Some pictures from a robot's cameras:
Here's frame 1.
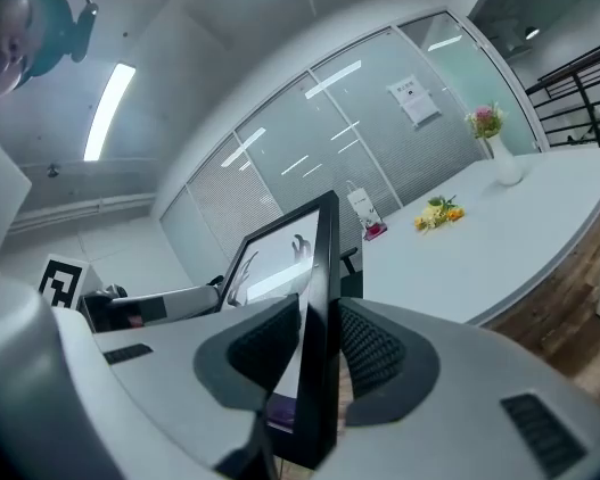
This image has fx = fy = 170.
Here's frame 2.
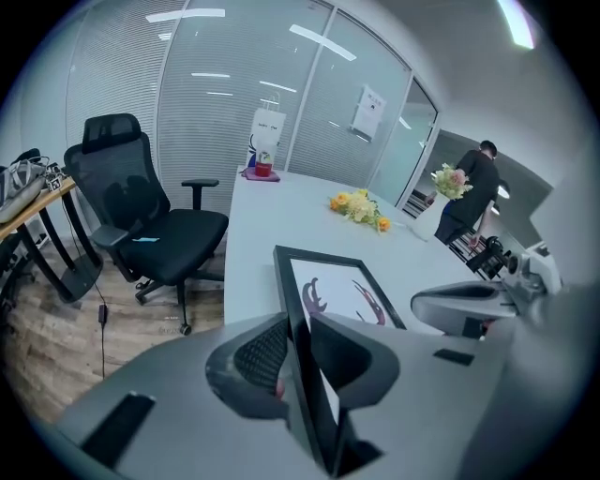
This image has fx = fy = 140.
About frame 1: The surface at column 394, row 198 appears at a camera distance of 1.44 m.
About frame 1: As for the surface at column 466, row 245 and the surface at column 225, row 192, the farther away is the surface at column 225, row 192.
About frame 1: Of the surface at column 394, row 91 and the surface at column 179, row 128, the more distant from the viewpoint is the surface at column 179, row 128.
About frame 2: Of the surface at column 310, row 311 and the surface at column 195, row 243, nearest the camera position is the surface at column 310, row 311.
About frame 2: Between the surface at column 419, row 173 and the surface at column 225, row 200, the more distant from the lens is the surface at column 419, row 173.
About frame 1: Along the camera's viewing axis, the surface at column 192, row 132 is 1.93 m out.
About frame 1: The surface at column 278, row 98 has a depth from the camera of 1.48 m.
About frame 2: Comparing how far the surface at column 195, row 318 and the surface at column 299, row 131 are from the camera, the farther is the surface at column 299, row 131.
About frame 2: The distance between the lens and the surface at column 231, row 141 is 0.89 m.
